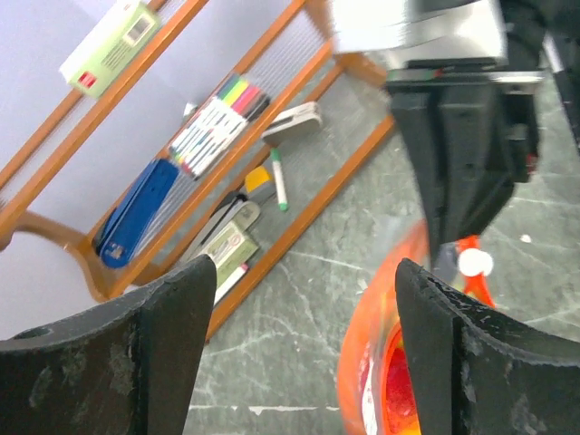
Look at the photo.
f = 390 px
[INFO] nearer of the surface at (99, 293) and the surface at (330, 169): the surface at (99, 293)
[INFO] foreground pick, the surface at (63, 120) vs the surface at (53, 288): the surface at (63, 120)
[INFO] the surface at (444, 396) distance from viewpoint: 8.9 centimetres
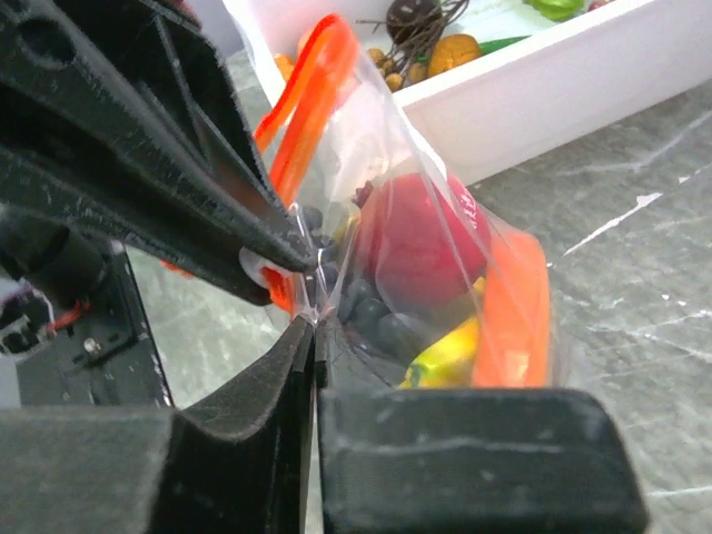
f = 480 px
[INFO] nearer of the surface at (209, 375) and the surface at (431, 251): the surface at (431, 251)
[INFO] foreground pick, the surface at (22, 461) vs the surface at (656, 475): the surface at (22, 461)
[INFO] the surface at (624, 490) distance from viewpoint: 3.0 centimetres
